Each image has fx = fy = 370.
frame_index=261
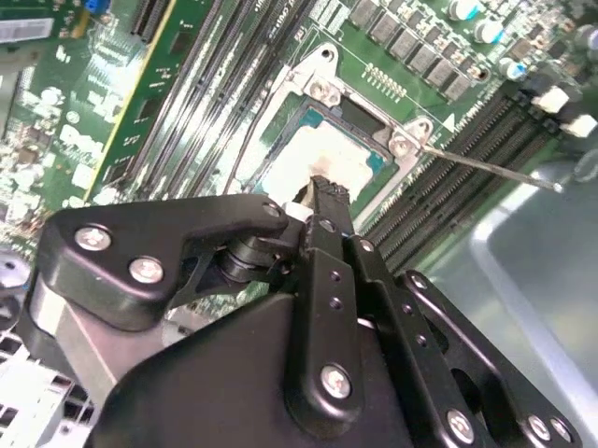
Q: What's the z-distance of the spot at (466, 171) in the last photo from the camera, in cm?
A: 18.4
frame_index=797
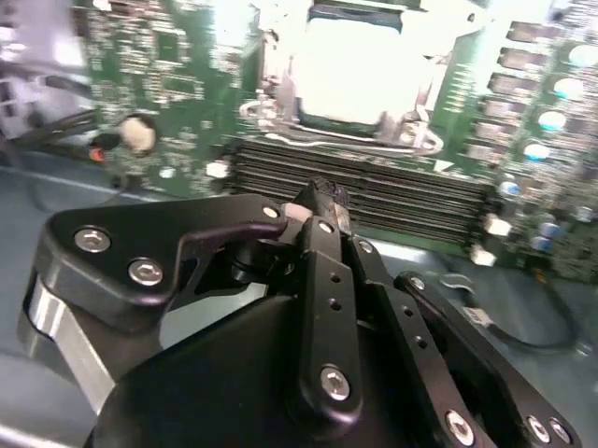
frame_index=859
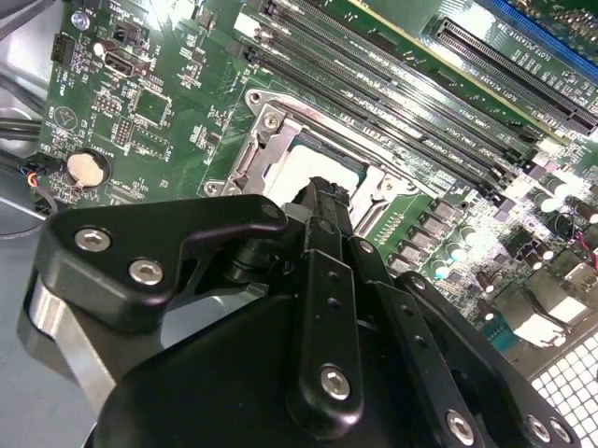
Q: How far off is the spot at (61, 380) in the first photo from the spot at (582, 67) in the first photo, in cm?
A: 33.6
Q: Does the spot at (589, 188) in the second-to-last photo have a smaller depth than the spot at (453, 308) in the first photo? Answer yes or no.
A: no
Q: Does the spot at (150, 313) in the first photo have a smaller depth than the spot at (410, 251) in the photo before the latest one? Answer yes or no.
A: yes
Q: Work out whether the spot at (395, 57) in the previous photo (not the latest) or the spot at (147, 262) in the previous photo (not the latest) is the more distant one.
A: spot at (395, 57) in the previous photo (not the latest)
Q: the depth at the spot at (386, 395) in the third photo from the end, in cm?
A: 7.4
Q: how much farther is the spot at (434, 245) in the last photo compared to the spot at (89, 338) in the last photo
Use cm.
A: 15.1
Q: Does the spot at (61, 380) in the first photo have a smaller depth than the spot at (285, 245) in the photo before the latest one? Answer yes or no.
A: no
